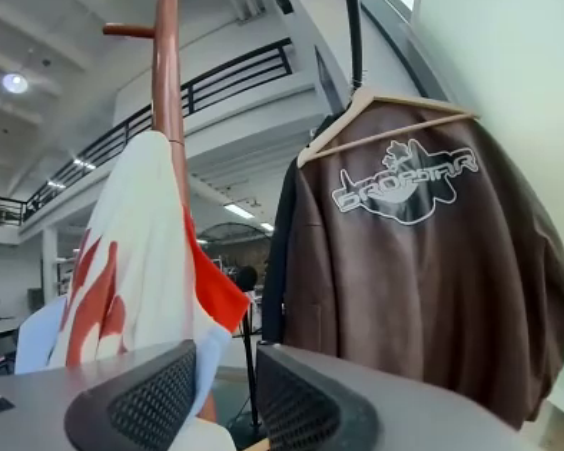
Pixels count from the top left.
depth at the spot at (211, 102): 244 centimetres
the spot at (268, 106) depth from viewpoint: 200 centimetres
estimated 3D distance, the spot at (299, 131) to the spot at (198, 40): 267 centimetres
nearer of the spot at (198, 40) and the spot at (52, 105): the spot at (198, 40)
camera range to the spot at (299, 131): 213 centimetres
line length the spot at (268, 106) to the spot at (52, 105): 633 centimetres
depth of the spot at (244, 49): 253 centimetres
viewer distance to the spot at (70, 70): 288 centimetres
